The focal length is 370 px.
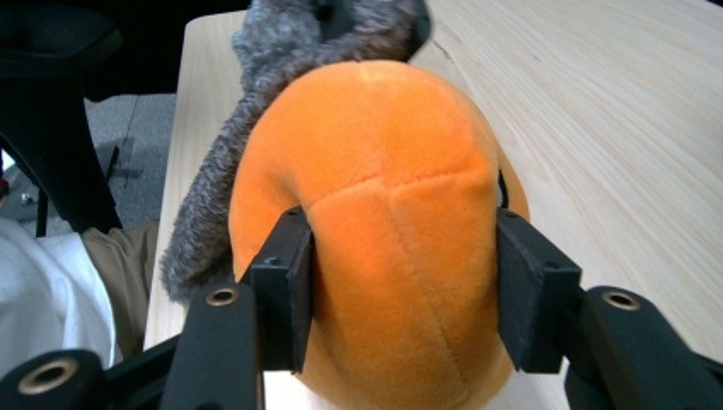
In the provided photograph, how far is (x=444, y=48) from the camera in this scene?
1.257ft

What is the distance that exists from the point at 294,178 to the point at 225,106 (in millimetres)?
275

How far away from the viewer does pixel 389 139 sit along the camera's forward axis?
81 mm

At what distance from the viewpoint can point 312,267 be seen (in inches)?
3.41

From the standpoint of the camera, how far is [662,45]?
0.370 m

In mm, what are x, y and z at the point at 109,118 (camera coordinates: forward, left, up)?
(1486, 1015, 347)

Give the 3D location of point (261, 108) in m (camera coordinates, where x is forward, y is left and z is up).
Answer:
(0.139, 0.037, 0.036)

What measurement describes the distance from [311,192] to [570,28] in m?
0.444

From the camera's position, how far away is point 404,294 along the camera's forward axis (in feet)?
0.260

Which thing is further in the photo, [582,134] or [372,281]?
[582,134]

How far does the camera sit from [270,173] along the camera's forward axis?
0.095 metres

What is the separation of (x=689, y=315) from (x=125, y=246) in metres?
0.405

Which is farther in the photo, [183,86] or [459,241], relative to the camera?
[183,86]

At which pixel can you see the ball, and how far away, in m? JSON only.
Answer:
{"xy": [384, 144], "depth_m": 0.080}

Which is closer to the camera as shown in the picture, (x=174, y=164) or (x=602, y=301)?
(x=602, y=301)

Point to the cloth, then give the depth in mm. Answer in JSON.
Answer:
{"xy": [282, 41], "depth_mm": 140}

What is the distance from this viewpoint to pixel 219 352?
5.4 centimetres

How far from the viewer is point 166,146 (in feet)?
4.461

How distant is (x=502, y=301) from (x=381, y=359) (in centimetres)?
3.0
